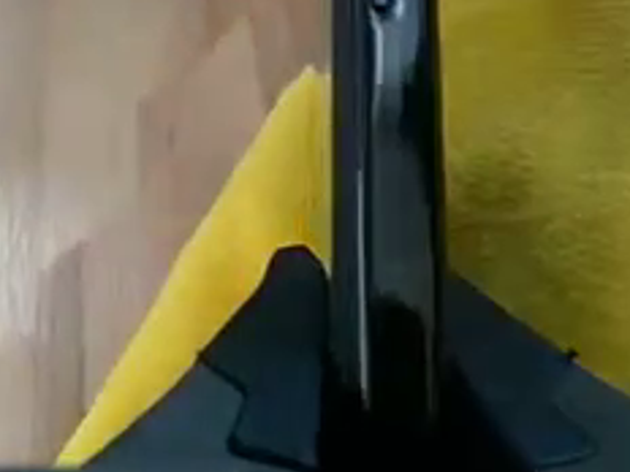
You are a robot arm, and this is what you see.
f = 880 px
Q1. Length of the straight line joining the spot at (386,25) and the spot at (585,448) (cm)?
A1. My estimate is 4 cm.

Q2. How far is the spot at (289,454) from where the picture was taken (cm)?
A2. About 6 cm from the camera.

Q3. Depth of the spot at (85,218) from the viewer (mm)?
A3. I'd say 231 mm.

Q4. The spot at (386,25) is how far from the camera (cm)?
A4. About 8 cm.

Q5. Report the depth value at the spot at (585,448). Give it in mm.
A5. The depth is 63 mm.

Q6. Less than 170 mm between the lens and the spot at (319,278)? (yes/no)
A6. Yes

